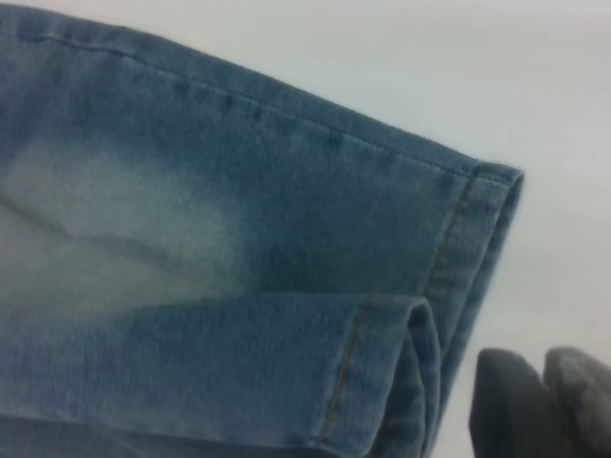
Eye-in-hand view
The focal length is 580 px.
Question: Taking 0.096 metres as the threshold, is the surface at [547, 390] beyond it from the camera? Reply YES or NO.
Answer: YES.

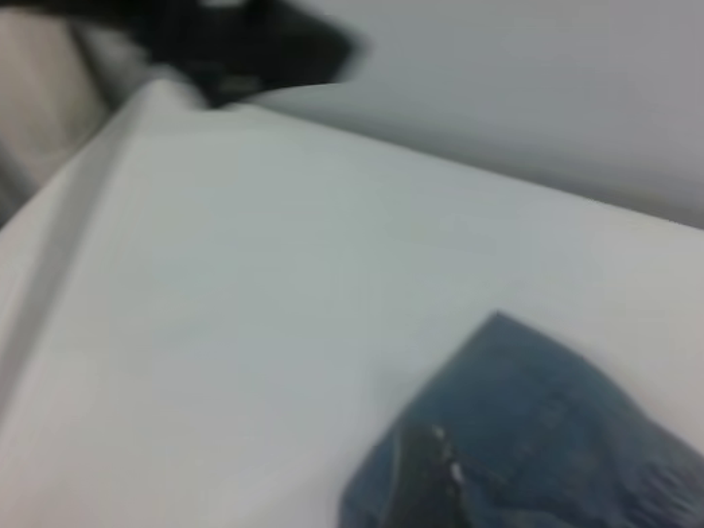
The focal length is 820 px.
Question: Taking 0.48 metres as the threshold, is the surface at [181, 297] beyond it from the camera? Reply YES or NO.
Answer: YES.

